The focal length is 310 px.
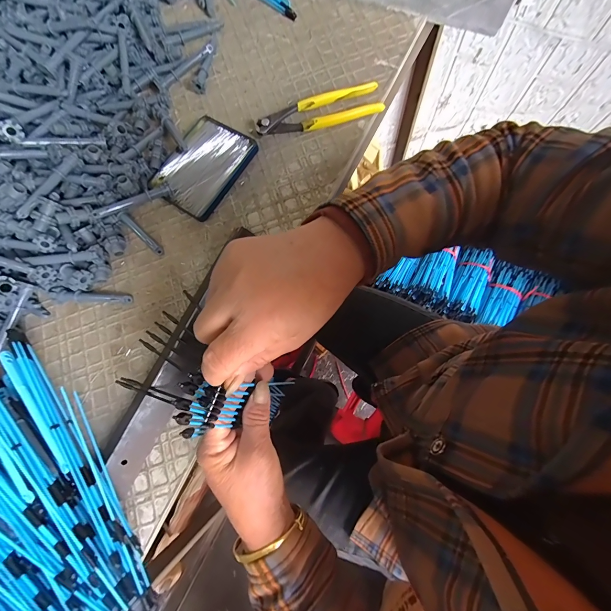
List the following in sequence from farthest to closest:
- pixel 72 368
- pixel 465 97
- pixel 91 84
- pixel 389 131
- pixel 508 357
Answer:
pixel 389 131
pixel 465 97
pixel 91 84
pixel 72 368
pixel 508 357

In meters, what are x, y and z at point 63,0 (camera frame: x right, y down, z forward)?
(-0.326, -0.411, 0.419)

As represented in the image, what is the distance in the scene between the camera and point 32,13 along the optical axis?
41.2 centimetres

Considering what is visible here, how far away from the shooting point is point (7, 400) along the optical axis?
0.315 m

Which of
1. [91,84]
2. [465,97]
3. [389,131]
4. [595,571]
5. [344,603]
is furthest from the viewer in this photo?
[389,131]

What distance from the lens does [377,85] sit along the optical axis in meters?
0.410

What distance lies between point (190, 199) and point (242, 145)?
0.098 meters

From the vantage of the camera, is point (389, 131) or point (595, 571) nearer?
point (595, 571)

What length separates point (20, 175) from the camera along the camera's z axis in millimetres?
358

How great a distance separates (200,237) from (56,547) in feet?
1.093

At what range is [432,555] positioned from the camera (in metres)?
0.212

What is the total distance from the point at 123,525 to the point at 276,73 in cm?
57.2

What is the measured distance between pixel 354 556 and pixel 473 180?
50.9cm

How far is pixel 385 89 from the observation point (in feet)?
1.360

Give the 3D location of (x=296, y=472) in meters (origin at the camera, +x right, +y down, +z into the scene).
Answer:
(-0.014, 0.271, 0.503)

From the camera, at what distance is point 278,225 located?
386 millimetres

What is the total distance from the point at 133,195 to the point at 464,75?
2.291ft

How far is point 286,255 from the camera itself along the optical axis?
7.56 inches

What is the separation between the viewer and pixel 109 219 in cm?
38.8

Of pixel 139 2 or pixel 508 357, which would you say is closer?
pixel 508 357

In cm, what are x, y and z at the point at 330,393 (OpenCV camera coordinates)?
(7.0, 24.4, 85.7)

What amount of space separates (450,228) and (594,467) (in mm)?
167

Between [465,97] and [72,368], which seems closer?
[72,368]
